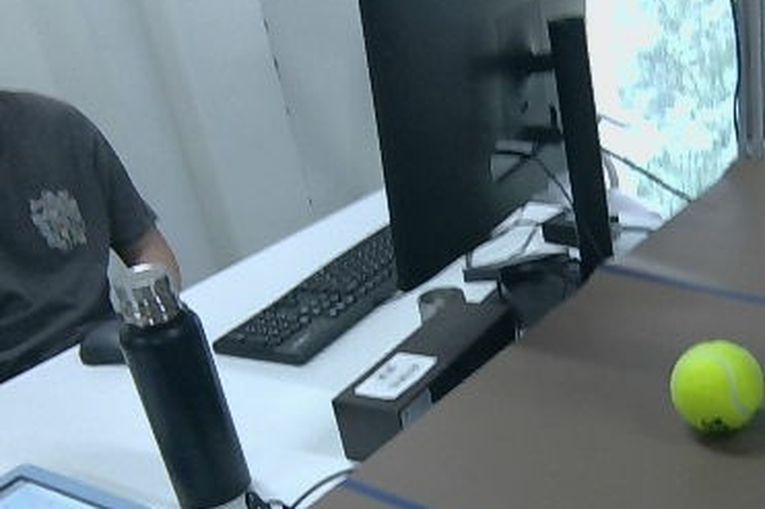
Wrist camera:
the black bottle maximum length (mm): 232
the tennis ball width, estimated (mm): 69
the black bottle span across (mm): 69
